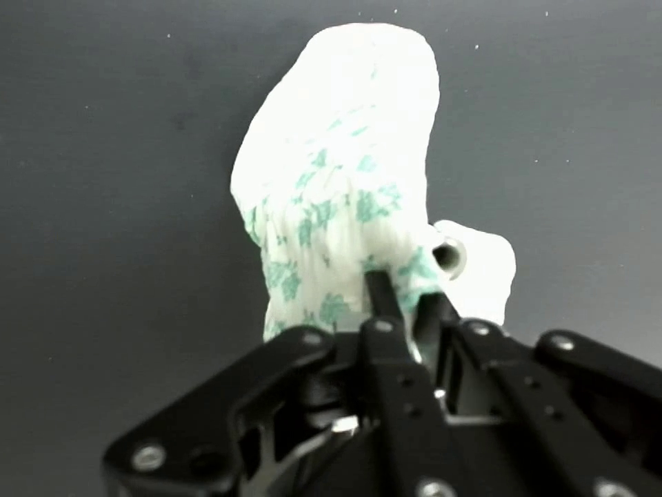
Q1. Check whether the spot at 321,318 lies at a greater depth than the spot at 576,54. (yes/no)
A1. no

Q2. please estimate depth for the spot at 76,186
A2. about 33.3 cm

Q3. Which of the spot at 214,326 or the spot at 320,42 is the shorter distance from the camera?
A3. the spot at 320,42

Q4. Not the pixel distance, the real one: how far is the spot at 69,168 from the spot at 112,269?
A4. about 7.6 cm

